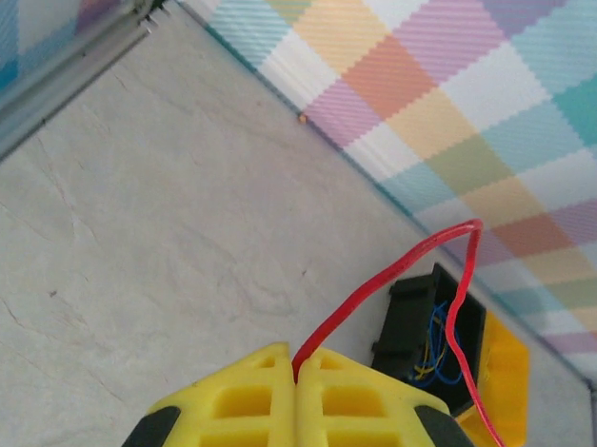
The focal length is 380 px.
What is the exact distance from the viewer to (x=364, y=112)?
1.731ft

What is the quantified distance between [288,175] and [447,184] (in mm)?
254

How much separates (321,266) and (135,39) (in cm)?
35.4

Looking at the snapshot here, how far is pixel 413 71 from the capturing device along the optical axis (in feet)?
1.503

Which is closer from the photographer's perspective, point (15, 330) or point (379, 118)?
point (15, 330)

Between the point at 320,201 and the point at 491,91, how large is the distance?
0.247 meters

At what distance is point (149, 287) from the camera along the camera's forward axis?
357 mm

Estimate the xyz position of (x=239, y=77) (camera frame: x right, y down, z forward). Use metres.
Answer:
(-0.079, -0.195, 0.498)

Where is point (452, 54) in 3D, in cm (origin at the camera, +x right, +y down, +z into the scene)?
(17.6, -19.3, 42.6)

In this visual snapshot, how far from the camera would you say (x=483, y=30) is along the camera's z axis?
397 millimetres

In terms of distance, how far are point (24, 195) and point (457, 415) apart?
1.768 feet

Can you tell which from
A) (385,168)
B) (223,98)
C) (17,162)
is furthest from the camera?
(385,168)

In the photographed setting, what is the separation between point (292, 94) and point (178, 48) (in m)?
0.168

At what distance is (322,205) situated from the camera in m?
0.520

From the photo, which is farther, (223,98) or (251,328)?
(223,98)

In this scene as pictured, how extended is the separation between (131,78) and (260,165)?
17.5cm

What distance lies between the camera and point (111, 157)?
0.370 meters

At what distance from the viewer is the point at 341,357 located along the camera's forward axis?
8.3 cm

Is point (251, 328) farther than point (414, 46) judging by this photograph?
No

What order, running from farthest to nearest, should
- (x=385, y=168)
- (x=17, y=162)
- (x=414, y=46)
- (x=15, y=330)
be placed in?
1. (x=385, y=168)
2. (x=414, y=46)
3. (x=17, y=162)
4. (x=15, y=330)

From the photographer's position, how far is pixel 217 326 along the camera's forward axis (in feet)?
1.263

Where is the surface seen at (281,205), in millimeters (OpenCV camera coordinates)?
(-22, -22, 478)

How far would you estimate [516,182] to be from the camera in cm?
52.8
